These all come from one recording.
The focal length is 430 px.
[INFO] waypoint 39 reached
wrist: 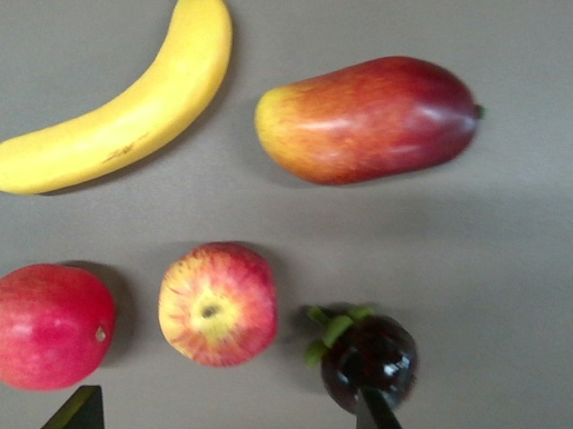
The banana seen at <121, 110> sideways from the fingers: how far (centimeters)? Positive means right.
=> -6.7
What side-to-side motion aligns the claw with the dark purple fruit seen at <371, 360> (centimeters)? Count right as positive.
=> 7.4
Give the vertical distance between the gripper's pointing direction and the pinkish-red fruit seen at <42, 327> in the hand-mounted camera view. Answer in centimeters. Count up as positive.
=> 1.4
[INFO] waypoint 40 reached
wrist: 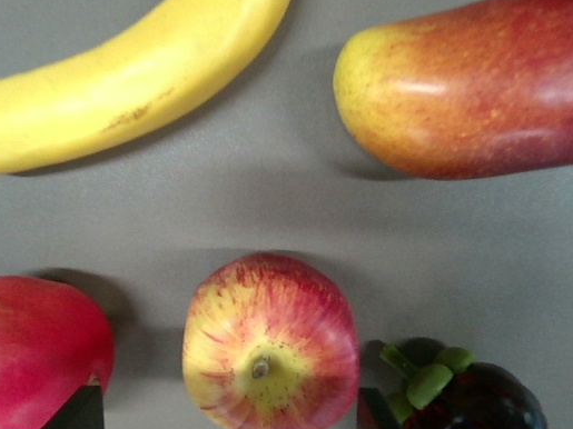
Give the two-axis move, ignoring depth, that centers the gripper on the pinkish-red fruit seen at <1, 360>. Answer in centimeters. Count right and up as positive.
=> [-7.9, 2.4]
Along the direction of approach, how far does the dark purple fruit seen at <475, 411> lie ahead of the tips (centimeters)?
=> 0.6
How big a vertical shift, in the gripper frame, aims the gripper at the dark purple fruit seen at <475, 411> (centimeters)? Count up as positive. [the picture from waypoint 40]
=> -0.4
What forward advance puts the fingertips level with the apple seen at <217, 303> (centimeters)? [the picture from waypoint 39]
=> 6.9
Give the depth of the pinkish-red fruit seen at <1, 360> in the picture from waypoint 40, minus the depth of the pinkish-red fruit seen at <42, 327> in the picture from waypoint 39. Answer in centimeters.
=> -8.1
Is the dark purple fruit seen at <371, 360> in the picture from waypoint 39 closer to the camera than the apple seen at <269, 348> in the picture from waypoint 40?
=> no
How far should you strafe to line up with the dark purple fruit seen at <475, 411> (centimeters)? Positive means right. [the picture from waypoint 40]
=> 9.7
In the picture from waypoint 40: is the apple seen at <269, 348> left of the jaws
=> no
